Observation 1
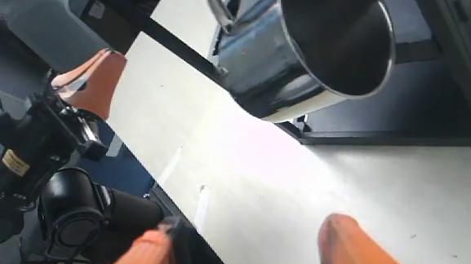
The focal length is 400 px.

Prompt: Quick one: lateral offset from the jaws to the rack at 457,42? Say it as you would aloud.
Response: right: thirteen centimetres

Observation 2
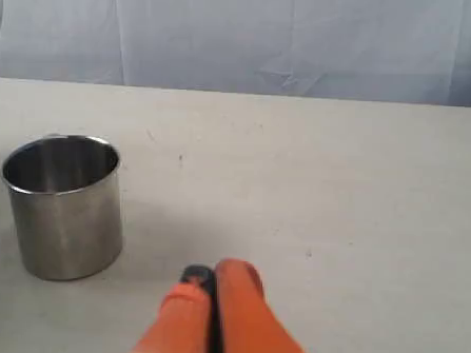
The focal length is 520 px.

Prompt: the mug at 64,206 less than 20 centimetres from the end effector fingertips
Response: no

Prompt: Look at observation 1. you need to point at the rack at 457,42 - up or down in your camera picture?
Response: up

